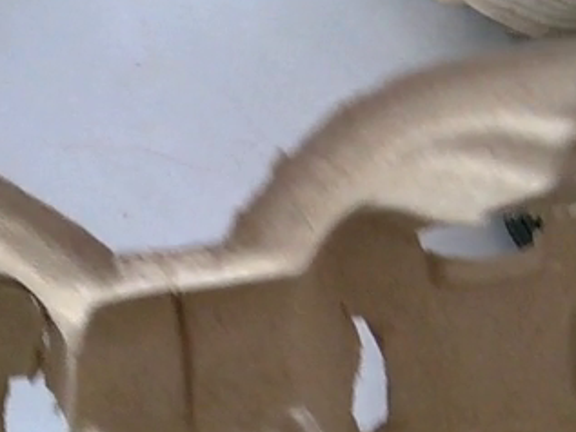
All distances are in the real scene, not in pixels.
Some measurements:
Between pixel <395, 17> and pixel <251, 176>, the distance is 12 centimetres.
Between pixel <169, 369> and pixel <460, 204>, the distance is 4 centimetres.
Between pixel <271, 369> and pixel <400, 278>, the distance is 4 centimetres.
From where the picture was taken, pixel <460, 204> is about 10 centimetres away.
In camera coordinates, pixel <395, 17> has a depth of 39 centimetres.
The camera sees pixel <184, 147> at a depth of 36 centimetres.
The z-distance from the camera to pixel <400, 278> is 13 centimetres.
In this image, the depth of pixel <251, 176> is roughly 36 centimetres.
